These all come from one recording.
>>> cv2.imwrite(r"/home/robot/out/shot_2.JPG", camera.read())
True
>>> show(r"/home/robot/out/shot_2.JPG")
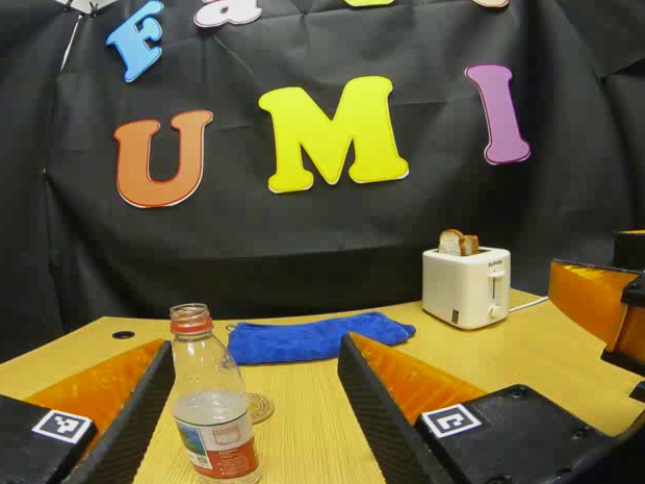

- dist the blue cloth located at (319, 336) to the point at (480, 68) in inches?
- 33.3 inches
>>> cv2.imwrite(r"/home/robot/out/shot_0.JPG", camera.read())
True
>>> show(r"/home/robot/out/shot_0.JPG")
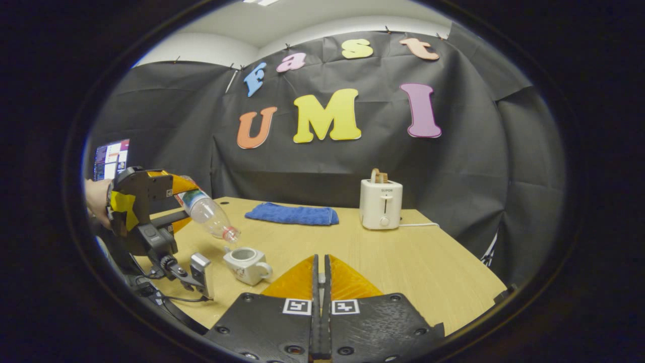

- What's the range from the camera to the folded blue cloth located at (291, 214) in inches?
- 23.3 inches
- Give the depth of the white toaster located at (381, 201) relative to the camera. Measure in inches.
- 18.0 inches
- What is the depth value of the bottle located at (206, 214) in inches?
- 8.4 inches
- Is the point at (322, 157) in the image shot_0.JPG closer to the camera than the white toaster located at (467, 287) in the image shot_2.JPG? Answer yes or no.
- no
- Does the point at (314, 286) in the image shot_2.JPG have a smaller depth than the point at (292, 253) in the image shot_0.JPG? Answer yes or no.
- no
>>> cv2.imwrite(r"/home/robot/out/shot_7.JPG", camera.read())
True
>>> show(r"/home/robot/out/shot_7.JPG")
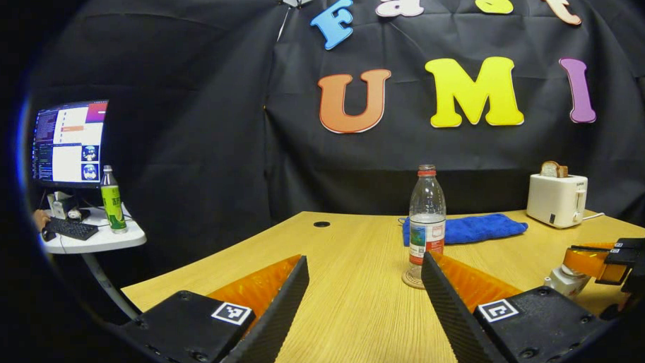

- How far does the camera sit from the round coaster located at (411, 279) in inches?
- 12.6 inches
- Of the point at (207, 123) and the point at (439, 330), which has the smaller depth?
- the point at (439, 330)
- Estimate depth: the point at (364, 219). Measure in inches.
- 28.1 inches
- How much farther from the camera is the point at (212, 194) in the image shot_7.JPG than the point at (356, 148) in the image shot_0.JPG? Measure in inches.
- 4.7 inches
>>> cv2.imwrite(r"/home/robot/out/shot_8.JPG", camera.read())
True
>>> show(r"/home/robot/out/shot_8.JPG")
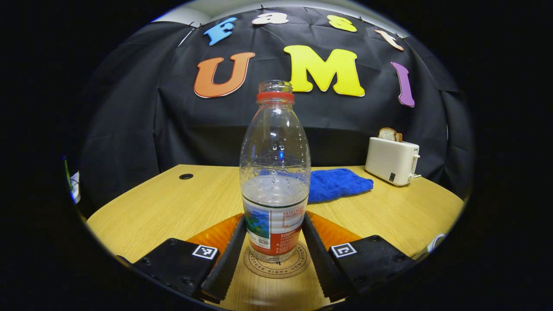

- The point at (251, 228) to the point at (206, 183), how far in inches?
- 12.4 inches
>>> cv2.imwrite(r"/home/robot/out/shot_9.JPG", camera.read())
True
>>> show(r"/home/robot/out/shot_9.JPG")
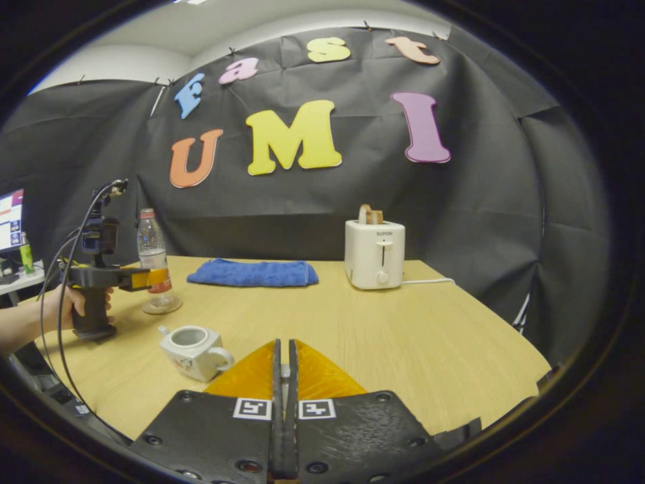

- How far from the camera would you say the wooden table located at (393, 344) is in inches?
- 10.5 inches
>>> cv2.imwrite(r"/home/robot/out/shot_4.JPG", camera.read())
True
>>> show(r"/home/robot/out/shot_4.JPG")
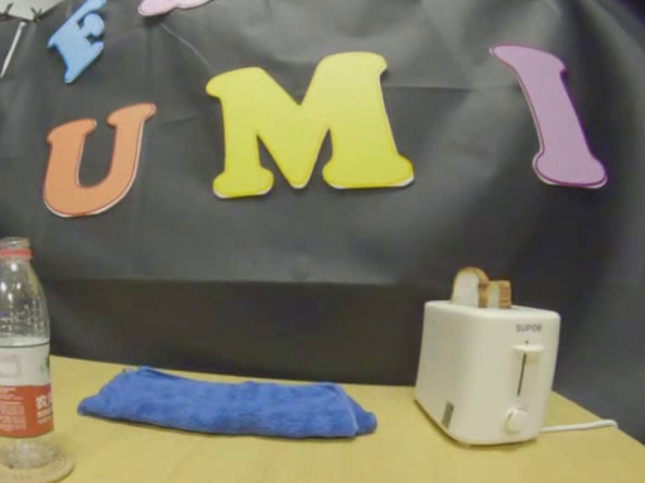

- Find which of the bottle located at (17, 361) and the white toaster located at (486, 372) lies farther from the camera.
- the white toaster
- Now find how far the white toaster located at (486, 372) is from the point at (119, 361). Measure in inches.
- 25.5 inches
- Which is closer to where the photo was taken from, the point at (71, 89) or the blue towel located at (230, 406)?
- the blue towel located at (230, 406)
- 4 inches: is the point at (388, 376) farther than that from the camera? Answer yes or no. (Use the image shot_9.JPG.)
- yes
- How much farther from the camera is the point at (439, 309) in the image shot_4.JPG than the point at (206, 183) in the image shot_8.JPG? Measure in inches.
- 5.8 inches
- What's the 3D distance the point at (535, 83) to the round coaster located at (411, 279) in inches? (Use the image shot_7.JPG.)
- 32.9 inches
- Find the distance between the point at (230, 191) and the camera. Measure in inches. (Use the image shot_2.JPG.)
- 29.5 inches
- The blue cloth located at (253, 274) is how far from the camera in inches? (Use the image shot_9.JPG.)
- 21.7 inches
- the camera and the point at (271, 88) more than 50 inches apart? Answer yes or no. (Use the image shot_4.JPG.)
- no
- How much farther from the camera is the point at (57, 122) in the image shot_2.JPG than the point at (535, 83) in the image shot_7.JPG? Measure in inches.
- 11.8 inches
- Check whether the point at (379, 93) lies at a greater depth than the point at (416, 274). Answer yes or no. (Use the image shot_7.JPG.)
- yes
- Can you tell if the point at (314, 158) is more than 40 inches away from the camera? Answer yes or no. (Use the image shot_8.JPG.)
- no
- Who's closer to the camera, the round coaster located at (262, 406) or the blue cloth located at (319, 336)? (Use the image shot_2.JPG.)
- the round coaster
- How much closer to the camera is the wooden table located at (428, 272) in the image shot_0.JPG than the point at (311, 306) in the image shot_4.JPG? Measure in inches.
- 16.3 inches
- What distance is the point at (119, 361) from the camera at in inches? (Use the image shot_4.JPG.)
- 26.2 inches
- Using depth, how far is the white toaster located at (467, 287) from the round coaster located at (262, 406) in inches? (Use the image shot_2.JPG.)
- 15.3 inches
